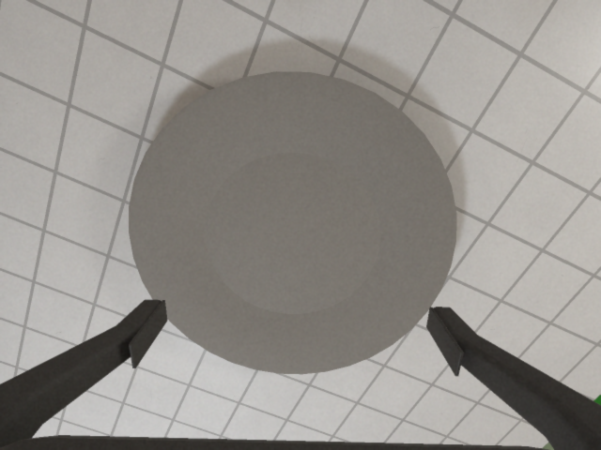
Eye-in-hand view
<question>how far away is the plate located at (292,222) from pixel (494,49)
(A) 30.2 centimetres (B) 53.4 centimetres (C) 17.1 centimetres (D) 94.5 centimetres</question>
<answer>C</answer>
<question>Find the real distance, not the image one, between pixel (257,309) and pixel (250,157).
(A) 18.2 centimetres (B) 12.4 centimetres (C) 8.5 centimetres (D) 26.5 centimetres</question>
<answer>B</answer>
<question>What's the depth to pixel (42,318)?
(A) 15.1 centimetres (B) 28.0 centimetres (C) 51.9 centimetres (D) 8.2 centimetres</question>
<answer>B</answer>
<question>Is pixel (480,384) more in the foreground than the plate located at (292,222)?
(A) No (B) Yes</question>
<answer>A</answer>
